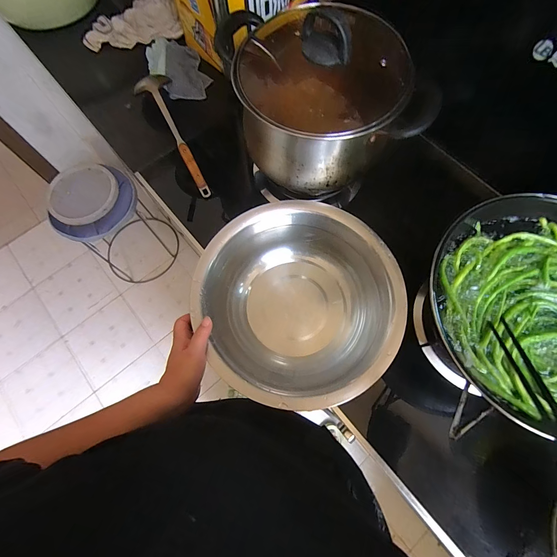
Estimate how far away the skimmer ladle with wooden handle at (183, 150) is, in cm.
61.9
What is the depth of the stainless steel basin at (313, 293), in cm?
46.7
